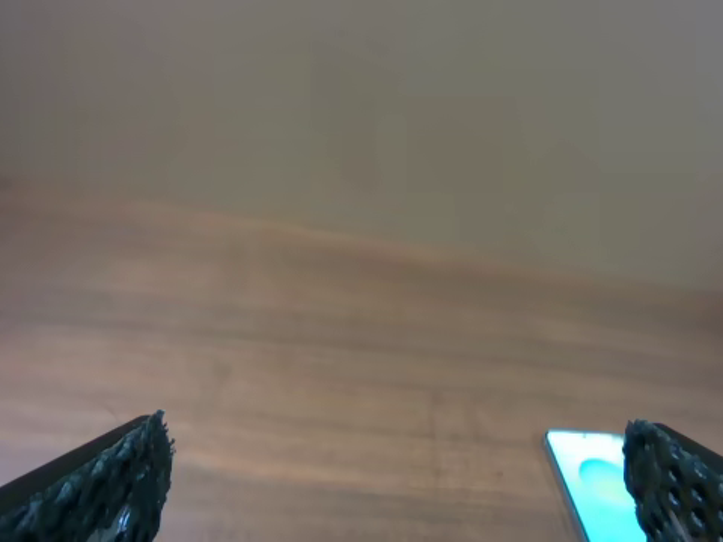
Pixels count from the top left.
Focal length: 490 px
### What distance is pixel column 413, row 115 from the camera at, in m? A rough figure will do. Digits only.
0.58

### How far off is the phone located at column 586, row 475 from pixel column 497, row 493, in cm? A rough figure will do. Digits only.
7

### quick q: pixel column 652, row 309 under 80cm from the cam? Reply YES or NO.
YES

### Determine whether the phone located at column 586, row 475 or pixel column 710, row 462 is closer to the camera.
pixel column 710, row 462

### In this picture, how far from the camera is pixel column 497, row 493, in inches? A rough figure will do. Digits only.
13

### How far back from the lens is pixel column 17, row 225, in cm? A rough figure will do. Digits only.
55

